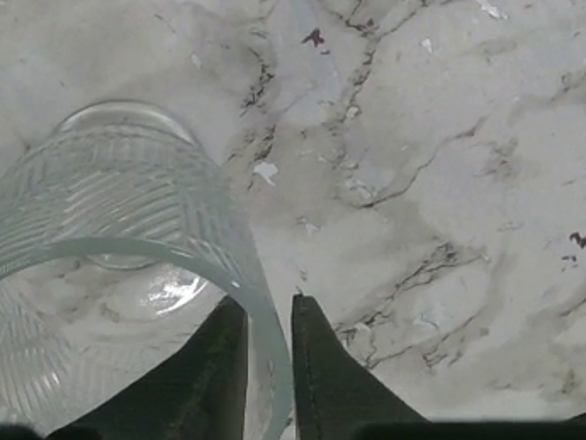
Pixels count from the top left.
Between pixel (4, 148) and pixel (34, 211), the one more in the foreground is pixel (34, 211).
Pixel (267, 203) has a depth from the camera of 23.4 cm.
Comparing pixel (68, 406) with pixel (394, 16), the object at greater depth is pixel (394, 16).
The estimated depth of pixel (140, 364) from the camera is 24.7 cm.
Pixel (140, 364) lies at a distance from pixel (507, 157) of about 15.6 cm.
